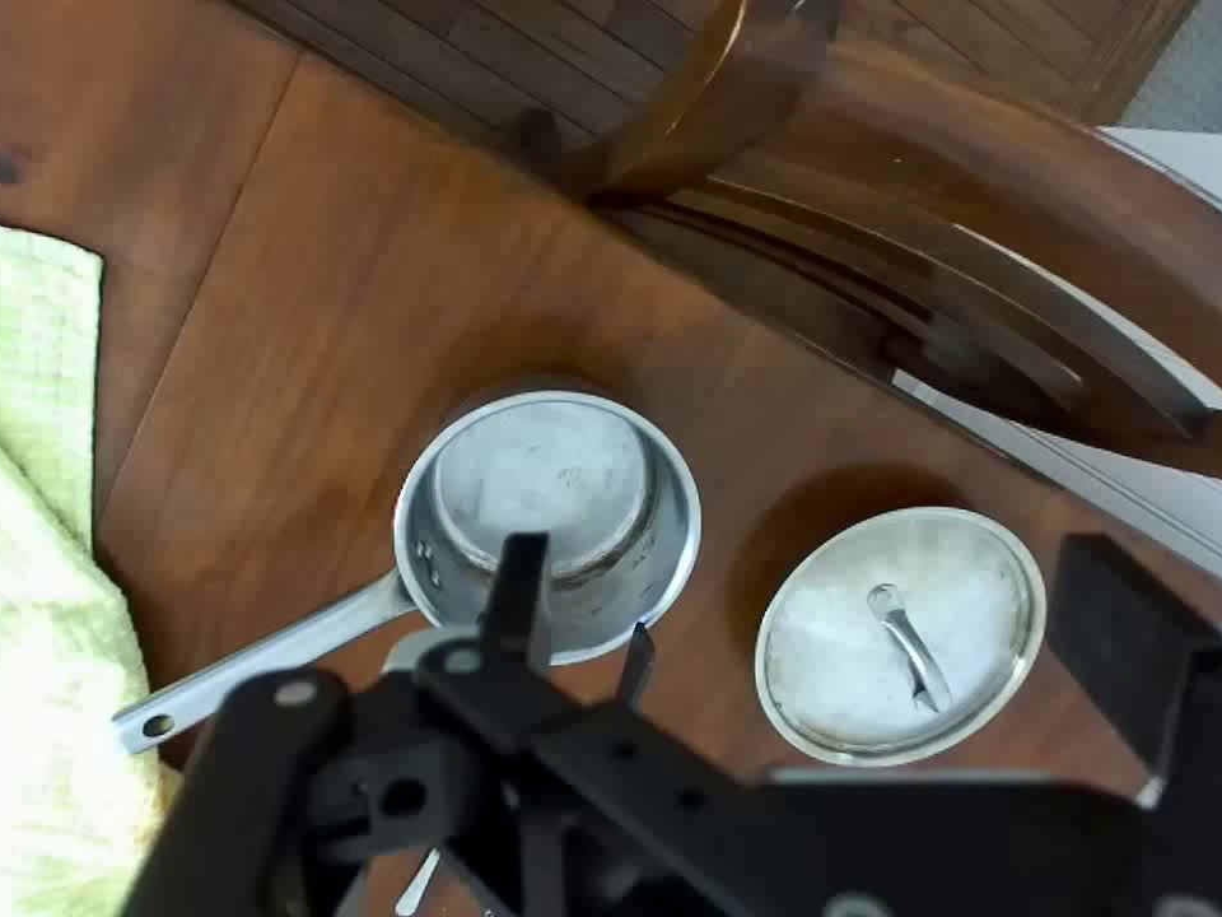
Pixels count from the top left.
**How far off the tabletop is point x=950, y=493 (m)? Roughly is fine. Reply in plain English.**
Its height is 0.00 m.

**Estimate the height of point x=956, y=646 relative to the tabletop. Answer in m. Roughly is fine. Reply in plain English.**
It's 0.03 m up.

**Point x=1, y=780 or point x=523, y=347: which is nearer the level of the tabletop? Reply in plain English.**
It's point x=523, y=347.

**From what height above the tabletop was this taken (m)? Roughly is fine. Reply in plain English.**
The camera is at 0.50 m.

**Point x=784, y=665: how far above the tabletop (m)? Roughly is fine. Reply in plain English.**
Its height is 0.03 m.

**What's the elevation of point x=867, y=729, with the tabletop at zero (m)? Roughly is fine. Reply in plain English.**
Its height is 0.03 m.

